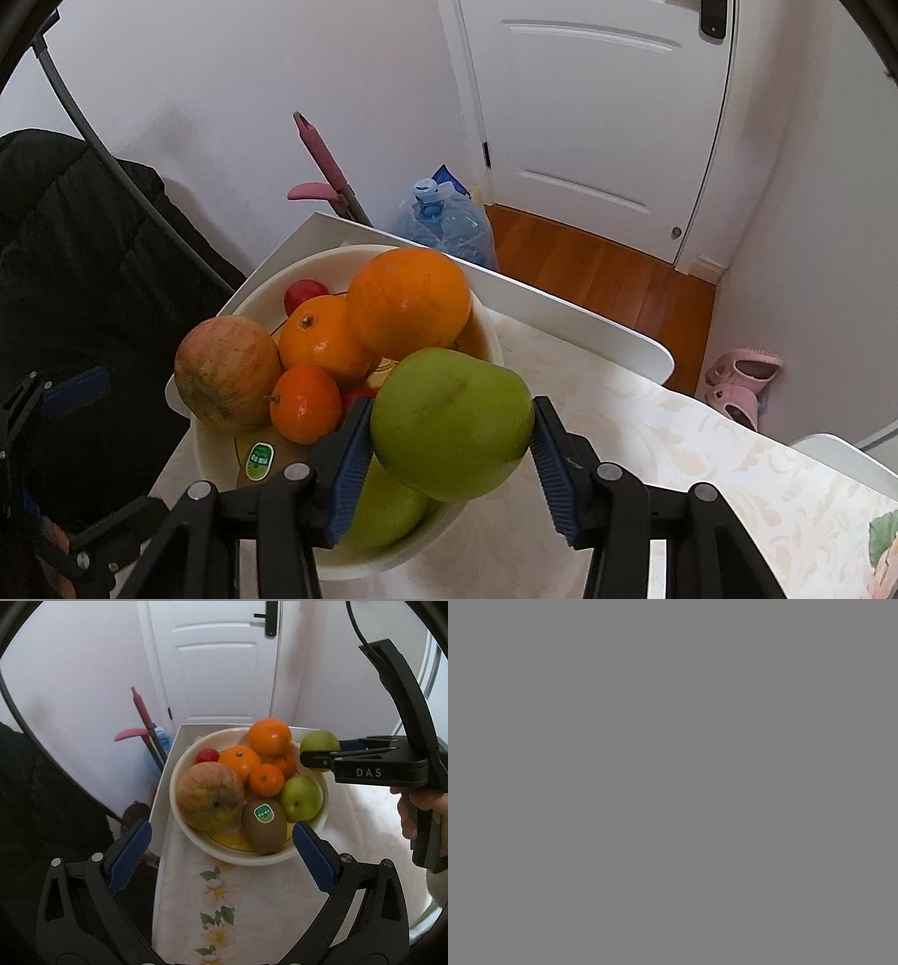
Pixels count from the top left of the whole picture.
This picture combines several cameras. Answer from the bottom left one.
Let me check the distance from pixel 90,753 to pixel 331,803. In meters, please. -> 0.737
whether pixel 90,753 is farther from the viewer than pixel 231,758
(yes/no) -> yes
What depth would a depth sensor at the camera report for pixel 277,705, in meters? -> 1.112
